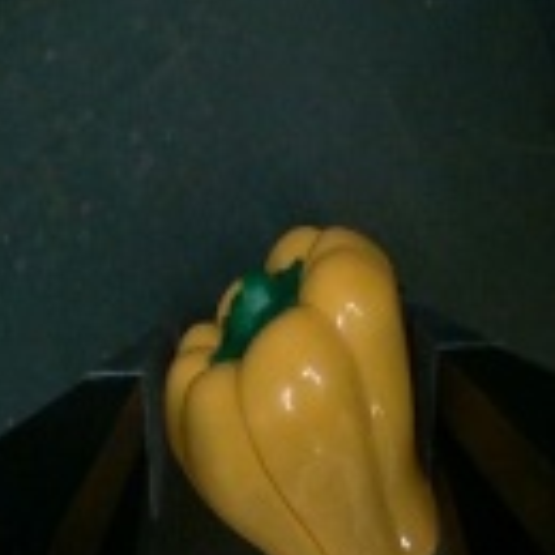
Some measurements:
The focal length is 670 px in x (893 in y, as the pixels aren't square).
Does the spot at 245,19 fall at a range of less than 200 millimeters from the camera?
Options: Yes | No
Yes
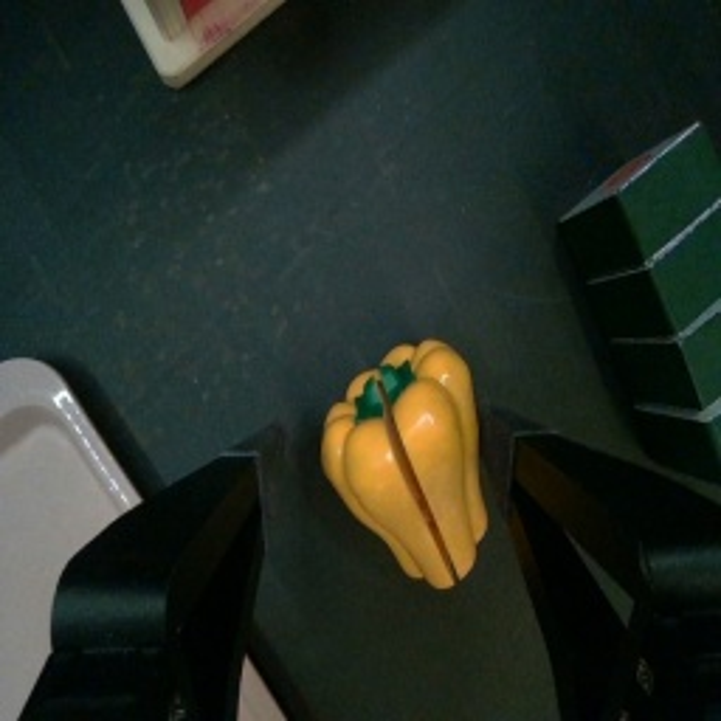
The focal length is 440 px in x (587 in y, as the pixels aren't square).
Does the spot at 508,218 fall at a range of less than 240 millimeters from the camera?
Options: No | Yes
Yes
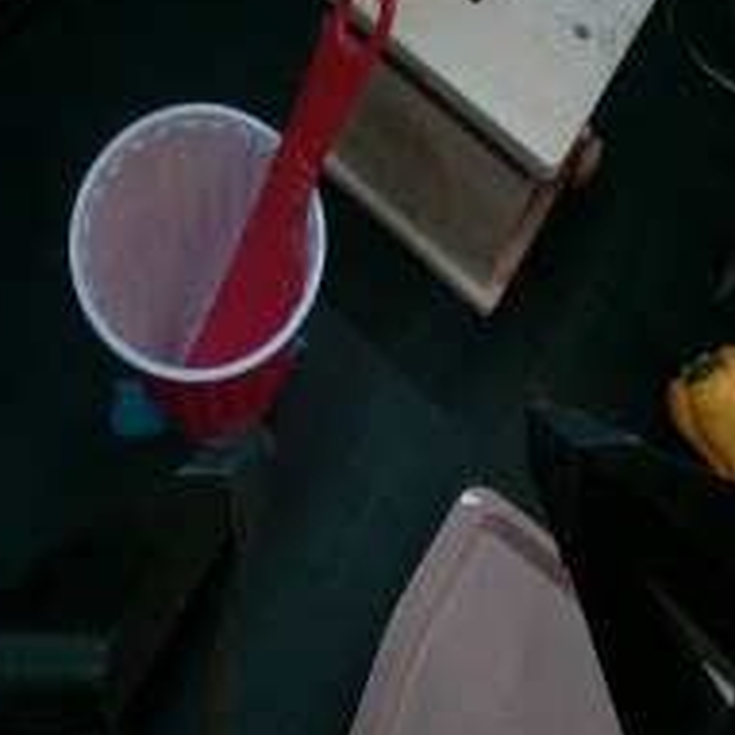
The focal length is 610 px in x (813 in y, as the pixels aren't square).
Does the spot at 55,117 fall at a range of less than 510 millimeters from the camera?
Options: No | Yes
Yes
